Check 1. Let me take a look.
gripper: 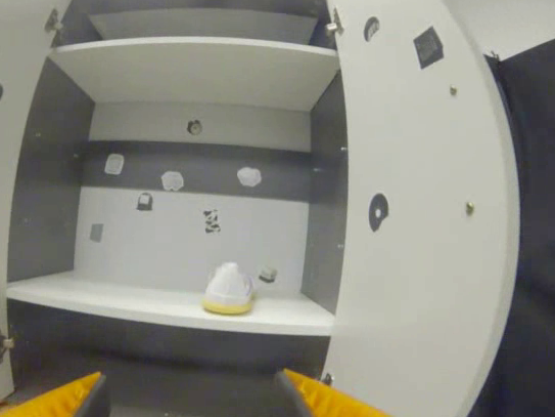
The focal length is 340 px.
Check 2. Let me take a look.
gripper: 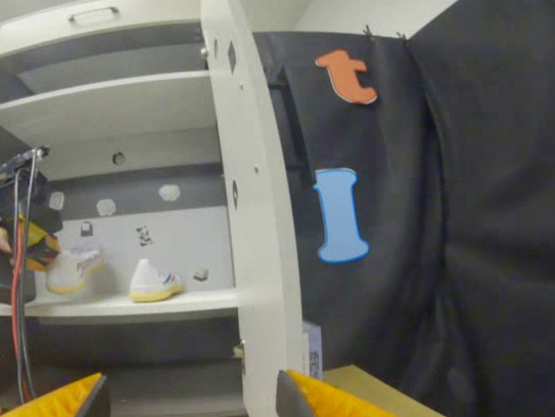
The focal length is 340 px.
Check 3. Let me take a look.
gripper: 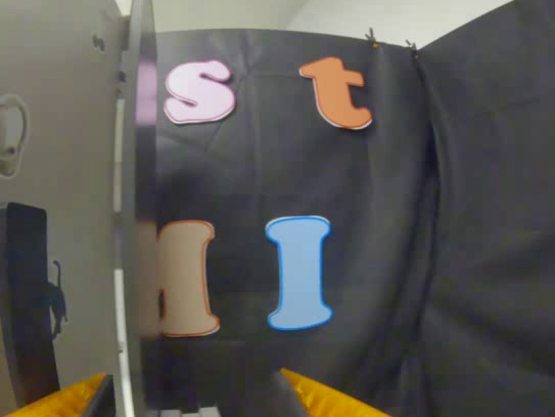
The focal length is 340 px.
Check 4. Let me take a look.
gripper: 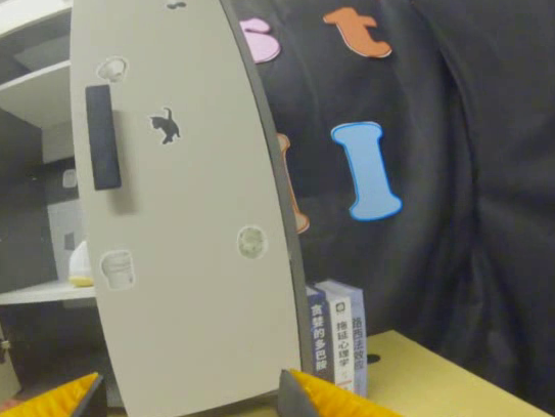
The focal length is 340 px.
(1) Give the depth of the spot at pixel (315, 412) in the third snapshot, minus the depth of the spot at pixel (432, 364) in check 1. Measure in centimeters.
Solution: -9.3 centimeters
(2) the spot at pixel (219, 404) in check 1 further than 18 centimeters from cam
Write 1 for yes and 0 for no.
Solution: 1
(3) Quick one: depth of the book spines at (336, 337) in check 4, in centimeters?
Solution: approximately 50.1 centimeters
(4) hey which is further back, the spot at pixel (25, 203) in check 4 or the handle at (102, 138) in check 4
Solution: the spot at pixel (25, 203) in check 4
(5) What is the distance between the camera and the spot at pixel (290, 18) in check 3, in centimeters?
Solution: approximately 177.5 centimeters
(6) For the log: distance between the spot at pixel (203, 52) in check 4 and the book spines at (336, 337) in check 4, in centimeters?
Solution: approximately 53.4 centimeters
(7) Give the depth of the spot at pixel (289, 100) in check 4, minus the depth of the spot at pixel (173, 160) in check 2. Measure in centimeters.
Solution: 11.8 centimeters
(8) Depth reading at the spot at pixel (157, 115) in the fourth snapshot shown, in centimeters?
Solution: approximately 37.0 centimeters
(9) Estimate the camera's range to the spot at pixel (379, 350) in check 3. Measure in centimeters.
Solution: approximately 81.3 centimeters
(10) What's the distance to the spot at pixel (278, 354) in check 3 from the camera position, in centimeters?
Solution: approximately 72.2 centimeters
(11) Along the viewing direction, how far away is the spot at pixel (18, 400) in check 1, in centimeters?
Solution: approximately 27.9 centimeters
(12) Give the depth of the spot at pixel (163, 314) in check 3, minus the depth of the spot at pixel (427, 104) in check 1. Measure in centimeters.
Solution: 42.5 centimeters
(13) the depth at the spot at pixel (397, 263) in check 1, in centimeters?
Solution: approximately 28.1 centimeters
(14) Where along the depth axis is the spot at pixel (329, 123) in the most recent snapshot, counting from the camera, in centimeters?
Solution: approximately 89.3 centimeters
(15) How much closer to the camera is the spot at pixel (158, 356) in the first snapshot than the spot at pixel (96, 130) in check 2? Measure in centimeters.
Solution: 12.5 centimeters
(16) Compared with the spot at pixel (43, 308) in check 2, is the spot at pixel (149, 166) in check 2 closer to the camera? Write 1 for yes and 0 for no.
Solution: 0
